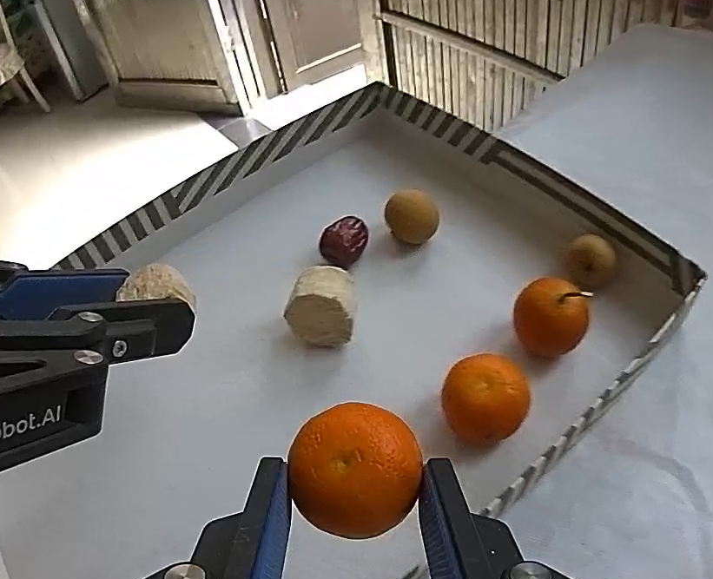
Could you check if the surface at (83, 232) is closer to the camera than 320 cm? yes
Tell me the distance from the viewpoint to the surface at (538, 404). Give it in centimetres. 20.5 cm
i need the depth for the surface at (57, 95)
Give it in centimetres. 250.2 cm
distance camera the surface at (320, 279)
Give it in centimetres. 22.5 cm
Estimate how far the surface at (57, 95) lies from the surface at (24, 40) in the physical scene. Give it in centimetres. 39.0 cm
